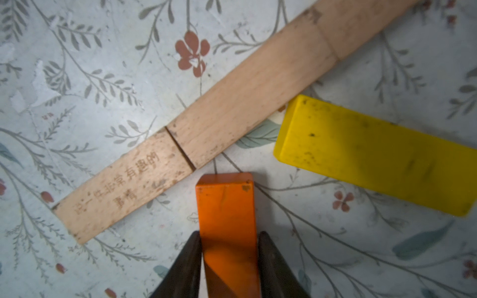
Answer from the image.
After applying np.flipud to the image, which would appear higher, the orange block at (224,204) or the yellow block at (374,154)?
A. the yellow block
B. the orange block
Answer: B.
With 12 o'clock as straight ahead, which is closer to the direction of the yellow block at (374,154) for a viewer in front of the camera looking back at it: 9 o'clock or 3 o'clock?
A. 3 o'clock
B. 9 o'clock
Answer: B.
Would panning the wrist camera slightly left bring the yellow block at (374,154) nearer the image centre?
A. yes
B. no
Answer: B.
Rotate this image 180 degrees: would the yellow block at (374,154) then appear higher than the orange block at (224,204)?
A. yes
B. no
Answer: B.
